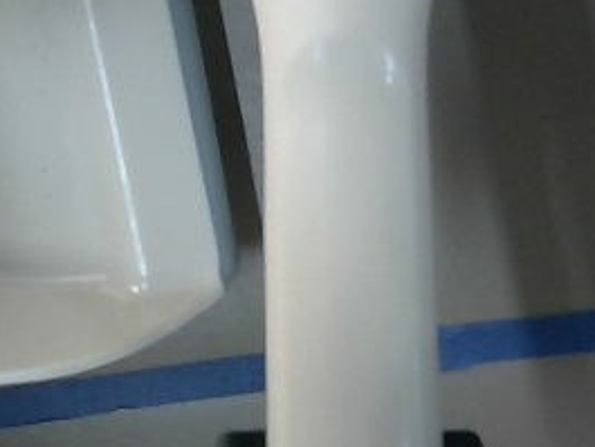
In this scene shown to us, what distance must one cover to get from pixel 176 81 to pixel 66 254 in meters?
0.050

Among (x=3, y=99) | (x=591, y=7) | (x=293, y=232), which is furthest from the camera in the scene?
(x=3, y=99)

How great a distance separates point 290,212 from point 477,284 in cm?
9.9

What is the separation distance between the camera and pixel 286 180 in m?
0.145

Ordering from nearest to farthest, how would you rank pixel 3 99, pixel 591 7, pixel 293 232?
pixel 293 232
pixel 591 7
pixel 3 99

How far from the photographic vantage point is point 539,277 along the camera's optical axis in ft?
0.756

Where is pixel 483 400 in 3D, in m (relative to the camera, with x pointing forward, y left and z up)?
(0.241, -0.042, -0.040)

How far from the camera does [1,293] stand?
0.246 m

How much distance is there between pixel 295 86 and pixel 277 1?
0.044 feet

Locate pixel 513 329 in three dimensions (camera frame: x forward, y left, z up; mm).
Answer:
(235, -48, -23)

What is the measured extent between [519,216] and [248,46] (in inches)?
2.72

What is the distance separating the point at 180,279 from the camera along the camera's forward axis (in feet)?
0.786

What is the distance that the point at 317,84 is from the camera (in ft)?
0.476

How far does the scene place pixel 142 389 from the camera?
0.253 metres

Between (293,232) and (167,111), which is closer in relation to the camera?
(293,232)

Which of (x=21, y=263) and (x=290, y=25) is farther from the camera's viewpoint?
(x=21, y=263)

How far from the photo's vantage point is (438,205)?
0.229 metres

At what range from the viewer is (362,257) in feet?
0.467

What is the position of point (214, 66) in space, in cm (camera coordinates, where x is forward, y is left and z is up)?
(22.6, 1.8, 3.4)

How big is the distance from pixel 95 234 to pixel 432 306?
0.372 feet

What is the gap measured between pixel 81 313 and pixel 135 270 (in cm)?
1.6

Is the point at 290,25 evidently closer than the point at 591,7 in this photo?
Yes

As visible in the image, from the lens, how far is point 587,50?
0.703 feet
